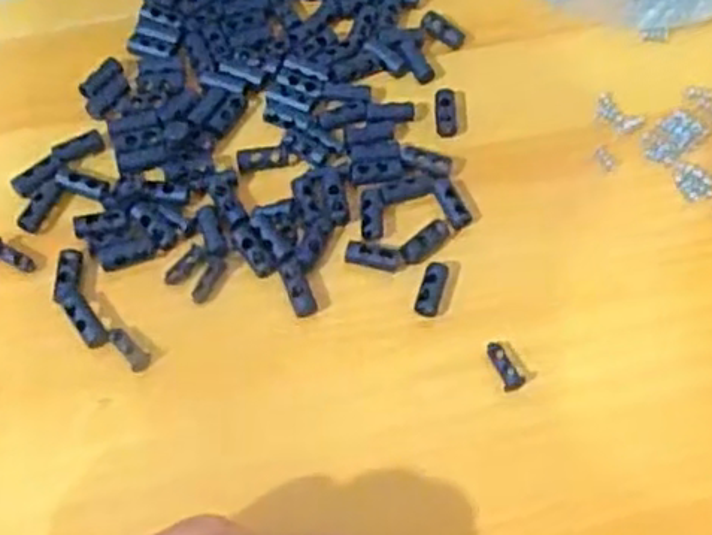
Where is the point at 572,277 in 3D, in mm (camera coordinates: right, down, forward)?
(75, 3, 320)

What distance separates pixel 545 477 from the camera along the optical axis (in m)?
0.282

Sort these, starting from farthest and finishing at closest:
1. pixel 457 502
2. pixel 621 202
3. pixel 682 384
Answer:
pixel 621 202, pixel 682 384, pixel 457 502

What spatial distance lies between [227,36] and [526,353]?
164 millimetres

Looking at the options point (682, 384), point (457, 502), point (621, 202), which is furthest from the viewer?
point (621, 202)

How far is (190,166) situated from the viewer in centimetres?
32.2

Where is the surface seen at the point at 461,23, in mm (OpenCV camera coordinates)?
(42, -98, 370)

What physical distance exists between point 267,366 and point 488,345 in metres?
0.072

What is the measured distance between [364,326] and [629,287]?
0.306ft

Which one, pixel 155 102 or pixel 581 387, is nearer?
pixel 581 387

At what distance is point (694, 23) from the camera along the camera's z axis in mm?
374

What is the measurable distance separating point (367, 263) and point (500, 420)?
6.8 centimetres

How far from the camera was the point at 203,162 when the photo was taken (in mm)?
324

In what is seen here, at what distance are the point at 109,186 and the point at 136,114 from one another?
0.106 ft

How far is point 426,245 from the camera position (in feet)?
1.039

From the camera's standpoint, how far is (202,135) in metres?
0.329

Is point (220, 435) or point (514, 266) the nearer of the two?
point (220, 435)

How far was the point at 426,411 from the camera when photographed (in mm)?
288

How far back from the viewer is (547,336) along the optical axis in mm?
306

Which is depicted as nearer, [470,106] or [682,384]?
[682,384]

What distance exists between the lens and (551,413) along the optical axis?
0.293 meters

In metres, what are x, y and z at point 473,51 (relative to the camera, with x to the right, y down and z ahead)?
(0.046, -0.085, 0.363)
